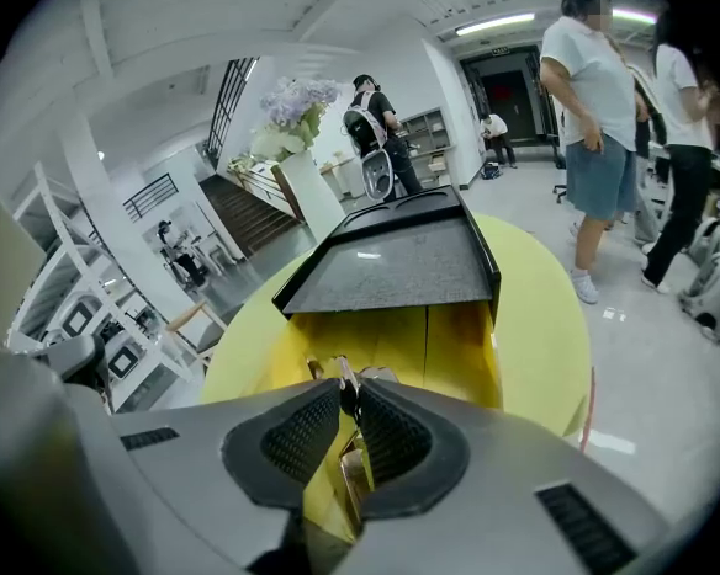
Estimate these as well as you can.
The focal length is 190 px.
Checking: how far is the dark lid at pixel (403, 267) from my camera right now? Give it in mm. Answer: Approx. 170 mm
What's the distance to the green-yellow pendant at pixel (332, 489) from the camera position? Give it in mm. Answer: There isn't a green-yellow pendant in this view.
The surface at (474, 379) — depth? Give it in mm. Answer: Approx. 120 mm
